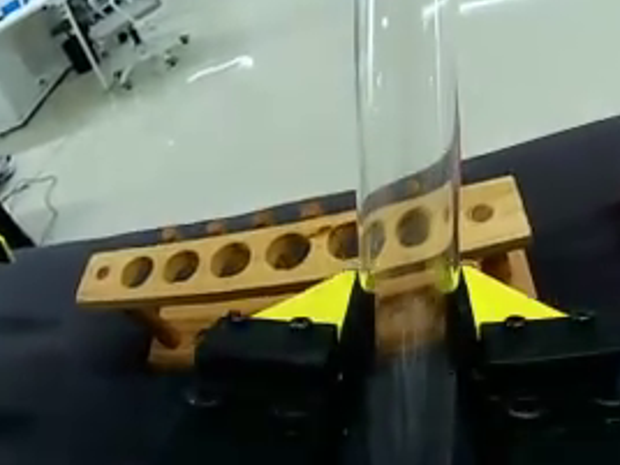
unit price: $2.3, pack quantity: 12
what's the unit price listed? the unit price is $2.3.
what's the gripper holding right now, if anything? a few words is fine a clear glass test tube
Do you think the spot at pixel column 537, row 403 or the spot at pixel column 609, row 153 is closer to the camera? The spot at pixel column 537, row 403 is the nearer one.
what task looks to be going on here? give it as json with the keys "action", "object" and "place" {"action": "moving", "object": "glass test tube", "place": "at a wooden rack"}
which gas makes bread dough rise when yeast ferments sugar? carbon dioxide
Assess if the spot at pixel column 489, row 126 is at a larger distance from the camera than the test tube seen at column 410, row 91. Yes
How far from the camera would you say the spot at pixel column 262, row 406 is? Give it in m. Estimated at 0.078 meters.
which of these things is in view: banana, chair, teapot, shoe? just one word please chair
